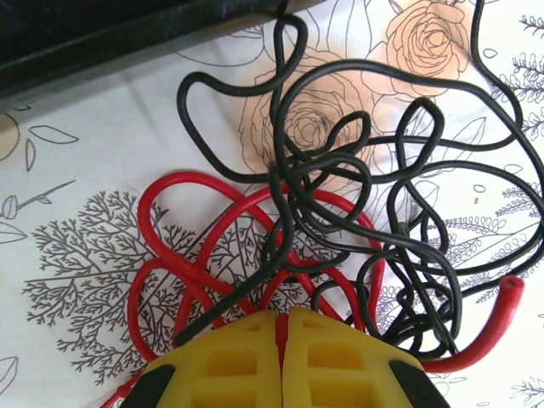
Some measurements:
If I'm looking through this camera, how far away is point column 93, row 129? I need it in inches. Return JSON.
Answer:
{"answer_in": 3.2}
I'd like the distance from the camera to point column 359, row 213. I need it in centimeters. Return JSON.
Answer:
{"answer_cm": 8.4}
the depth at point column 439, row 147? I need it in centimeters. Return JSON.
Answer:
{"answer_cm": 10.0}
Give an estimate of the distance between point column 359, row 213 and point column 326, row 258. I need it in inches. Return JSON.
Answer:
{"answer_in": 0.8}
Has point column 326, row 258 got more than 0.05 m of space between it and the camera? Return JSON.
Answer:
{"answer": true}
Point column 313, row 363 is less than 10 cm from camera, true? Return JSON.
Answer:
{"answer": true}
